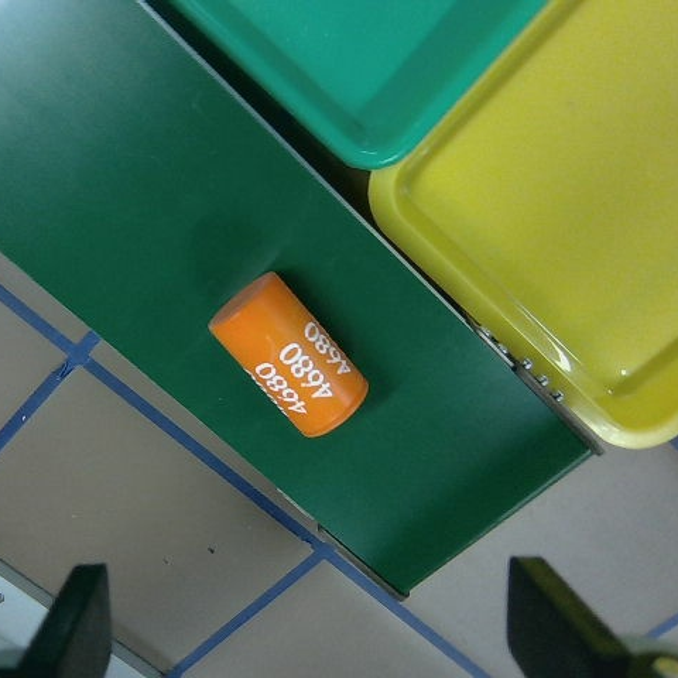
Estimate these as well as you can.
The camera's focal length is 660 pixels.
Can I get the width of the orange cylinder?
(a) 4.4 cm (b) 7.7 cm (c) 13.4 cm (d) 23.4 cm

a

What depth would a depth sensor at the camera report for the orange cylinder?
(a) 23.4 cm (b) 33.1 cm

b

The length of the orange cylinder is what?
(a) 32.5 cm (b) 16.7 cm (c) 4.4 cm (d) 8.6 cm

d

